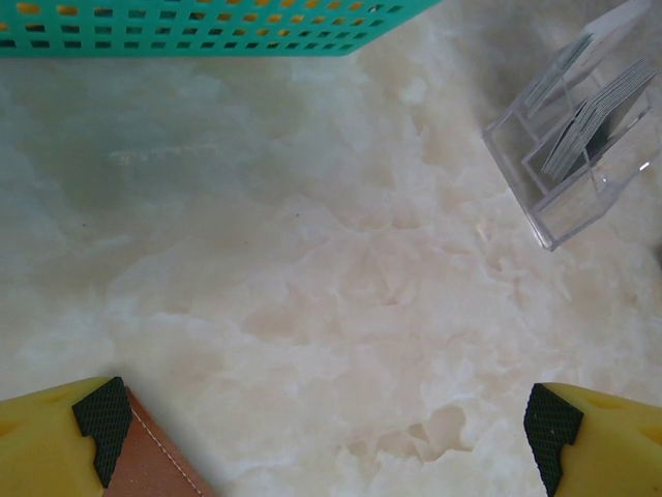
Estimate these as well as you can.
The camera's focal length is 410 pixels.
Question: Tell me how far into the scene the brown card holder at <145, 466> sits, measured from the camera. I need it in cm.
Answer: It's about 15.4 centimetres away.

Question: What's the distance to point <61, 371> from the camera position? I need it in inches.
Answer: Point <61, 371> sits about 6.0 inches away.

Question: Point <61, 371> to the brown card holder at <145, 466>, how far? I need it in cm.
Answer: Best guess: 4.8 centimetres.

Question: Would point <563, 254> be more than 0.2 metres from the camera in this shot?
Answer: yep

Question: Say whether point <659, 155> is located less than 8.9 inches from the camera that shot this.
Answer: nope

